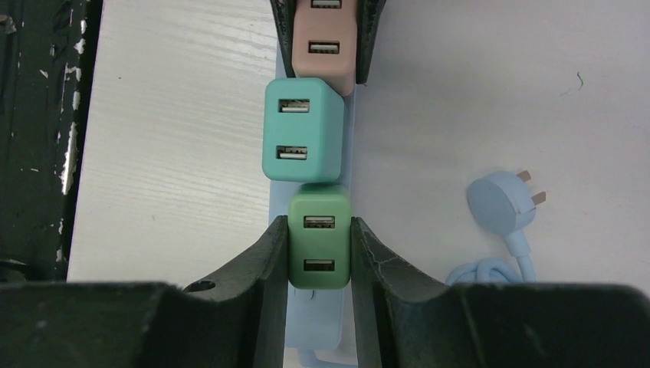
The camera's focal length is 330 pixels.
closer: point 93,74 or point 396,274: Point 396,274
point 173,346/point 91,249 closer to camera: Point 173,346
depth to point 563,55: 20.8 centimetres
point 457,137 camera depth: 21.2 centimetres
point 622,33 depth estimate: 20.7 centimetres
